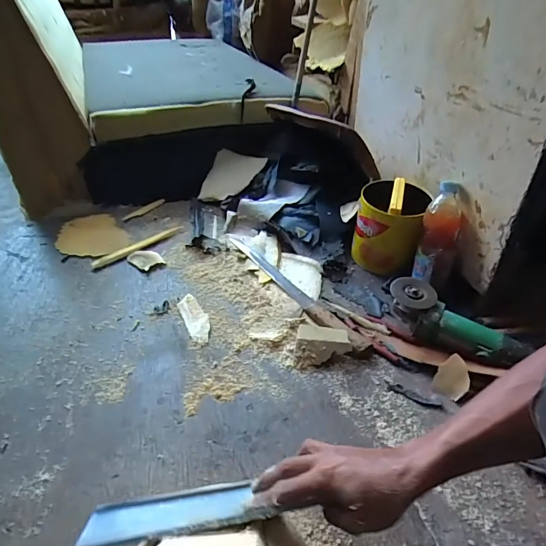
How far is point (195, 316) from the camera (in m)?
0.773
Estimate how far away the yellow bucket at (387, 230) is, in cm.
89.5
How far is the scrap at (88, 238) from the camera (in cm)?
98.5
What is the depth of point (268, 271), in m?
0.894
